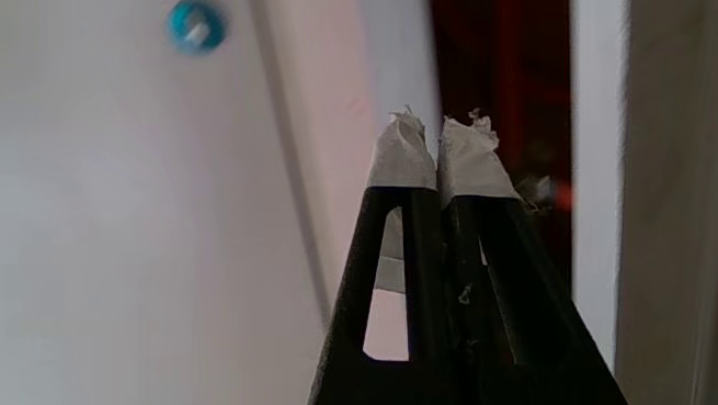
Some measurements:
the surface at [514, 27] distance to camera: 50.2 cm
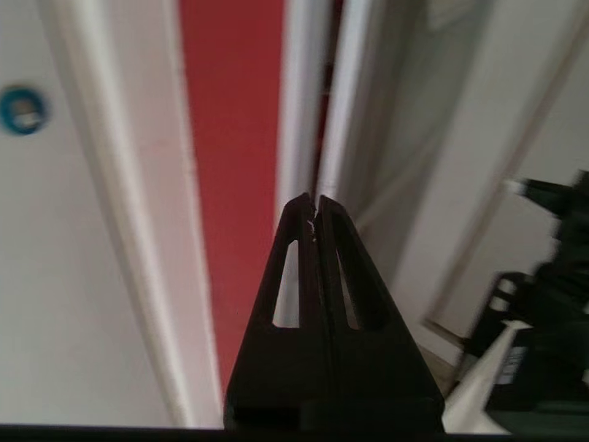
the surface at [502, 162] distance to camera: 101.8 cm
